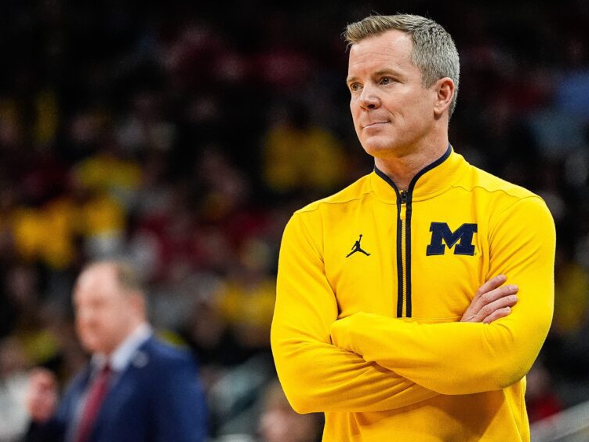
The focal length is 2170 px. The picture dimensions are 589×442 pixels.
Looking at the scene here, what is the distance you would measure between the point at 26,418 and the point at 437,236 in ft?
43.2

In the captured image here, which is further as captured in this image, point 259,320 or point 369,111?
point 259,320

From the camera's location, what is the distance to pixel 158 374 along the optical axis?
9.86m

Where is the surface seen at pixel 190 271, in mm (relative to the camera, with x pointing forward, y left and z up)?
(21541, 1028, -498)

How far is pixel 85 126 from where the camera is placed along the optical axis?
24.9 m

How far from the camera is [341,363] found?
622 centimetres

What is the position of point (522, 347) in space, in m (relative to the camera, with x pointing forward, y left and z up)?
(6.04, -0.64, -0.35)

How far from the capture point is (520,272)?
6.27 meters

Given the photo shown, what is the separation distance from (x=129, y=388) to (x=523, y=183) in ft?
41.8

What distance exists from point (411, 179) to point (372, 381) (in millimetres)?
765

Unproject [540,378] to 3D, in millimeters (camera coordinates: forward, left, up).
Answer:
(16840, -1914, -1226)

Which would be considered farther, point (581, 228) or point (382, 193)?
point (581, 228)

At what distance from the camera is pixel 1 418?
19193 mm

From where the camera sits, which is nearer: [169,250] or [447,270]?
[447,270]

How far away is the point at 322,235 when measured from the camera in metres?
6.73

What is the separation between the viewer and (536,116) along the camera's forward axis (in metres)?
24.9

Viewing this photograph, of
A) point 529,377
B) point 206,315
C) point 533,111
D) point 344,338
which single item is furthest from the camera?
point 533,111

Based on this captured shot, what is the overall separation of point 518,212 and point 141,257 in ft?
51.9

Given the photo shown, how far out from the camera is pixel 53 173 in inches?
926

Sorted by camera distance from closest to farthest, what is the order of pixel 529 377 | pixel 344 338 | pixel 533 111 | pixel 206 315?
pixel 344 338, pixel 529 377, pixel 206 315, pixel 533 111

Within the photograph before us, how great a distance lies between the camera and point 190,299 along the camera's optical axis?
826 inches

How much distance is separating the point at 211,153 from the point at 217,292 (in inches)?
129

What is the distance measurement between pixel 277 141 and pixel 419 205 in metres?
18.2
